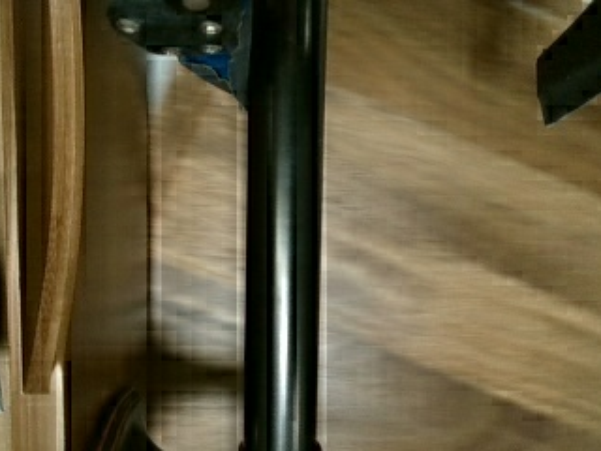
1. Tell me the distance from the camera to point (224, 273). Answer in centimeters.
22.6
2. what is distance of point (568, 273) to the camera
Answer in centimeters.
23.5
3. How far does the camera sit from point (402, 414)? Answer in centimeters.
23.7
4. How far back from the lens is point (342, 170)? Answer in centimeters.
22.5
